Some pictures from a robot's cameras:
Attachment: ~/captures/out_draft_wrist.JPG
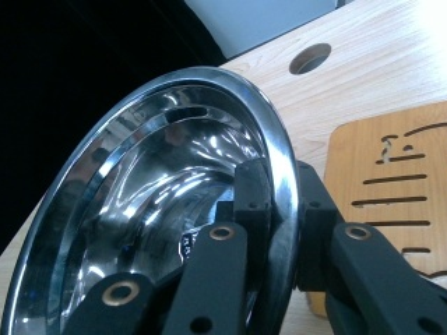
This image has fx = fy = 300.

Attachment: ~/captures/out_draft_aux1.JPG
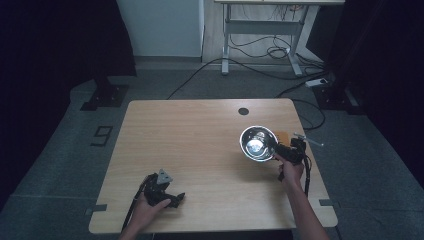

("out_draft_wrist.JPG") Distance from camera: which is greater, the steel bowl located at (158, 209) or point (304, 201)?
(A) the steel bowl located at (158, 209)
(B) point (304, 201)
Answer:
(A) the steel bowl located at (158, 209)
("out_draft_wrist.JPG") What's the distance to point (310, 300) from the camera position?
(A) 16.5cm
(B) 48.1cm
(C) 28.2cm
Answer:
(A) 16.5cm
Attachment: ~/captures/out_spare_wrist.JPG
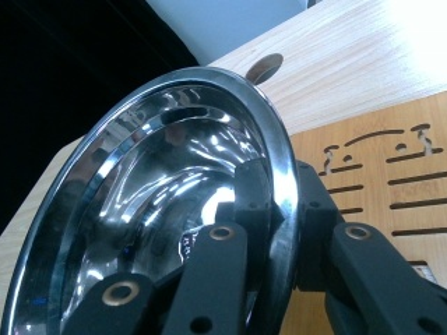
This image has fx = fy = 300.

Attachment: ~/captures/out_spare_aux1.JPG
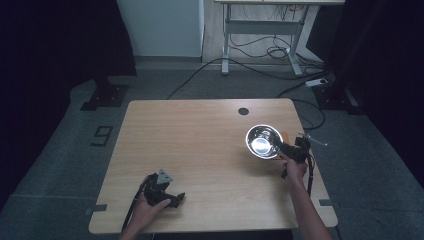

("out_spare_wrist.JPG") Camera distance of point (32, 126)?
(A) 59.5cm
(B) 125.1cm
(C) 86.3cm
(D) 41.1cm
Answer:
(B) 125.1cm
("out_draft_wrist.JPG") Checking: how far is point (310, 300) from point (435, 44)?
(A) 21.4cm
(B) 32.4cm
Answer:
(A) 21.4cm
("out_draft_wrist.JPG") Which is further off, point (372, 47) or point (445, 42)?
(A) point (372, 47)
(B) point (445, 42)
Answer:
(A) point (372, 47)
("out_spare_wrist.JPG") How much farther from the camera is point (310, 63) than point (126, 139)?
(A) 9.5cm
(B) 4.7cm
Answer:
(A) 9.5cm
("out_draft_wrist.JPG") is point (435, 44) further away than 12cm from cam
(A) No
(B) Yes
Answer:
(B) Yes
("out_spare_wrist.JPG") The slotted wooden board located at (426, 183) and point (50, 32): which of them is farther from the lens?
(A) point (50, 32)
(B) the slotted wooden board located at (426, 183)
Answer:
(A) point (50, 32)
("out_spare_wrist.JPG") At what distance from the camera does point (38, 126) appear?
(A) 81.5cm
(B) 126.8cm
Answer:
(B) 126.8cm
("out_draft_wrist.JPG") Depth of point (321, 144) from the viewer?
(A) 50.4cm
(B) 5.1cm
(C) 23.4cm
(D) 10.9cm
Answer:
(C) 23.4cm
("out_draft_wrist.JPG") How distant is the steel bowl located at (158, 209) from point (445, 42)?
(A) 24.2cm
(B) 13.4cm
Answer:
(A) 24.2cm
